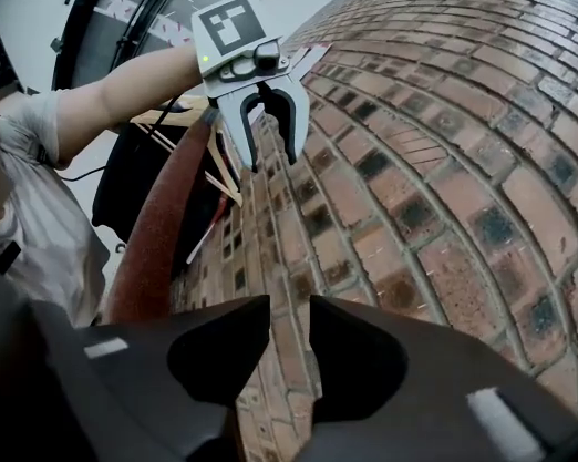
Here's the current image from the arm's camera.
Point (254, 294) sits 34.5 cm from the camera.
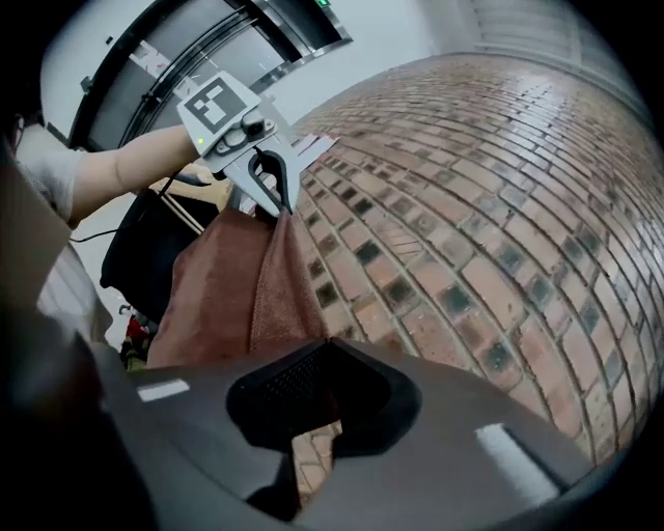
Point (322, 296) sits 32.1 cm from the camera.
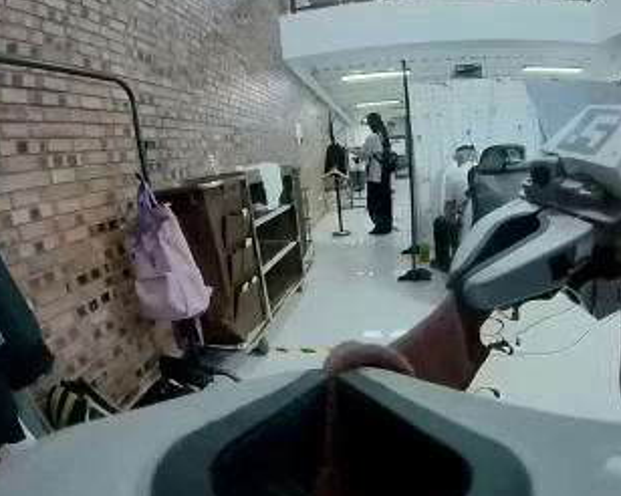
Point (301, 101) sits 444.1 cm from the camera.
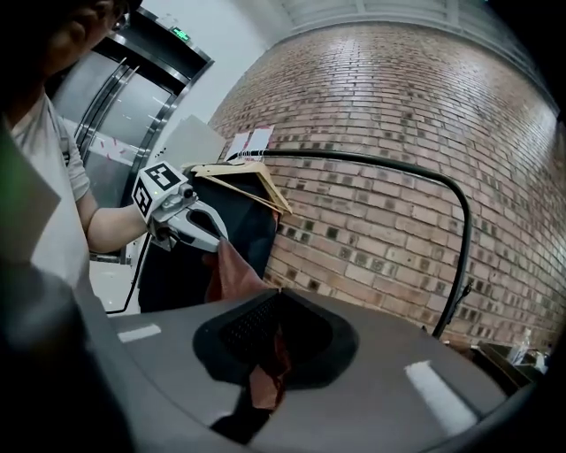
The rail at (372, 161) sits 33.3 cm from the camera.
